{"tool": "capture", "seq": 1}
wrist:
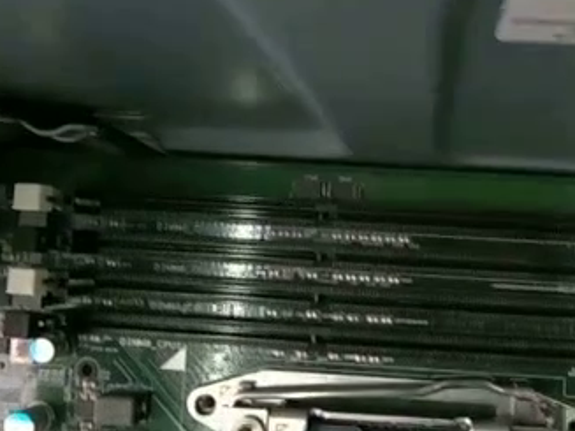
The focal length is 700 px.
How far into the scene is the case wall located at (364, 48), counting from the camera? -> I'd say 83 mm.
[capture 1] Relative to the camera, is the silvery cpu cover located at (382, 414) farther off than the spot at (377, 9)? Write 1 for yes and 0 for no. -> 1
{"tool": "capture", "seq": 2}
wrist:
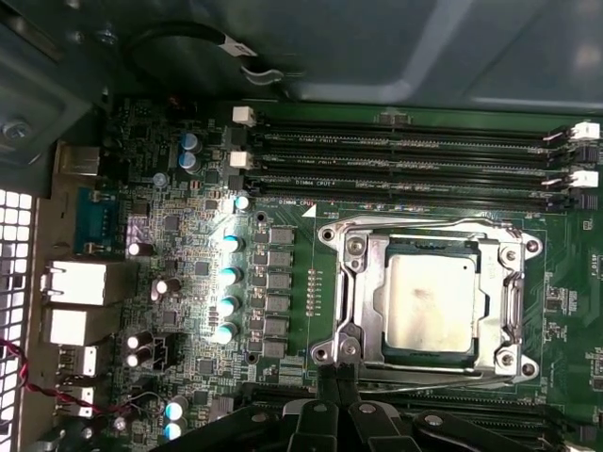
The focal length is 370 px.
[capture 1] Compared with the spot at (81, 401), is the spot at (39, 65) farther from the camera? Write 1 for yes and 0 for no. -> 0
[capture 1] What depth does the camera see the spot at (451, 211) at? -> It's roughly 171 mm from the lens.
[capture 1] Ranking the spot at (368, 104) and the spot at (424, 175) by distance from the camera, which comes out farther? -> The spot at (424, 175) is the more distant one.
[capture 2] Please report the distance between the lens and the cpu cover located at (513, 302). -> Estimated at 164 mm.
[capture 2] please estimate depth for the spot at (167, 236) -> Its depth is about 179 mm.
